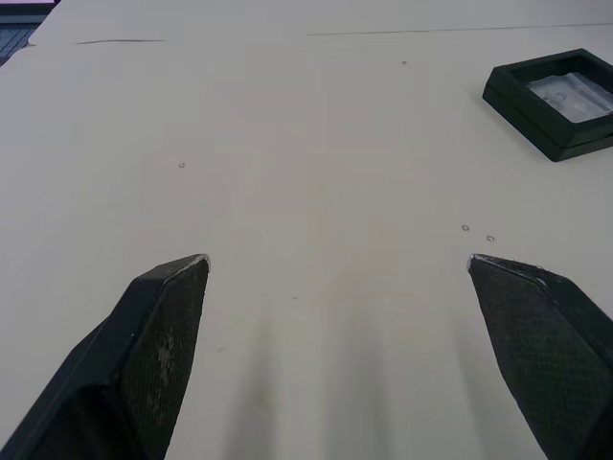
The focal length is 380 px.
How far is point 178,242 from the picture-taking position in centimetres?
18.1

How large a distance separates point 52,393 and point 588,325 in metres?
0.09

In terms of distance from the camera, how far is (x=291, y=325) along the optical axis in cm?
15.5

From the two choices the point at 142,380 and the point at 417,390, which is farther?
the point at 417,390

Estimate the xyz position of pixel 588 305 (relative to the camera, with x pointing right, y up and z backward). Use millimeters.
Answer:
(51, -14, -67)

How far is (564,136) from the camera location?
196 mm

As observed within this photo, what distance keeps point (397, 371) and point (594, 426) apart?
0.09 metres

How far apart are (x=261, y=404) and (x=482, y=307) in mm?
85

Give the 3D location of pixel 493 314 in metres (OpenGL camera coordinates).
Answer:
(0.044, -0.020, -0.089)

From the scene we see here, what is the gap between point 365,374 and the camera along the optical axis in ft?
0.47

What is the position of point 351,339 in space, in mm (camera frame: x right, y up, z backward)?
(18, -44, -151)

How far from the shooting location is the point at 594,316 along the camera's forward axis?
0.07 meters

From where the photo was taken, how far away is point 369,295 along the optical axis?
0.16 metres

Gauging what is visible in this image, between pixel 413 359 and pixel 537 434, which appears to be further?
pixel 413 359

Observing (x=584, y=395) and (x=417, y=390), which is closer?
(x=584, y=395)

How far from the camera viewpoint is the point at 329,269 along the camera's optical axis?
0.558 ft

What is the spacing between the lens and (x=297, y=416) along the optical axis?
134 mm

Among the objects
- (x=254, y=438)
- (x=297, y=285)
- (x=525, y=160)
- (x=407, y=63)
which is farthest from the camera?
(x=407, y=63)

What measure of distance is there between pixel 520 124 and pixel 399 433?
0.18 meters

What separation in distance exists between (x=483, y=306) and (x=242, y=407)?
91 millimetres

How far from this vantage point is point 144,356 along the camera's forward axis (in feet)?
0.20

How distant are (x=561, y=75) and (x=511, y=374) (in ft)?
0.77

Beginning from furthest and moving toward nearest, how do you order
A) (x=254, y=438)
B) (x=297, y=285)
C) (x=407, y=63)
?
(x=407, y=63), (x=297, y=285), (x=254, y=438)
